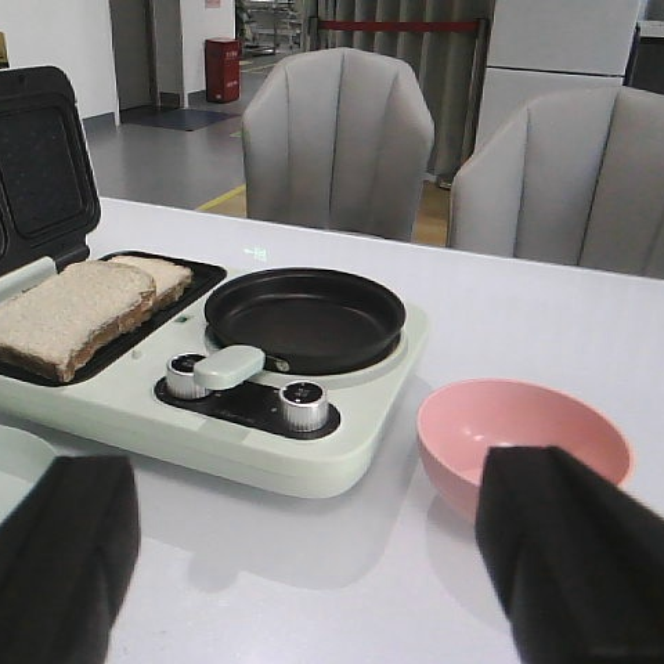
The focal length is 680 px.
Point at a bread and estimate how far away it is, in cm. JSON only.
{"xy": [49, 331], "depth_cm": 50.6}
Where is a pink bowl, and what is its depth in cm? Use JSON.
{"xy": [469, 418], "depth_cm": 49.0}
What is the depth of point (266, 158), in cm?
176.6
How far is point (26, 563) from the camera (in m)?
0.08
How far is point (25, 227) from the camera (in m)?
0.63
